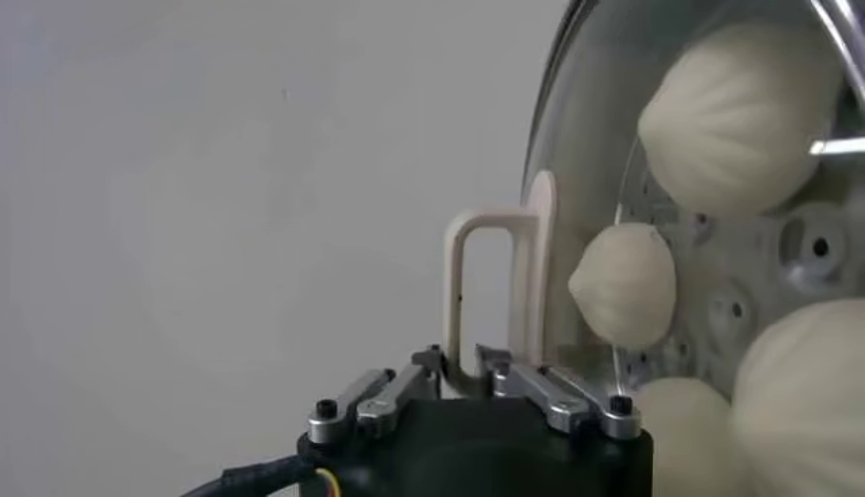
The physical width of the cream-white baozi near (623, 278) comes out to 0.058 metres.
Judging by eye, the cream-white baozi near (623, 278) is 0.250 metres from the camera.
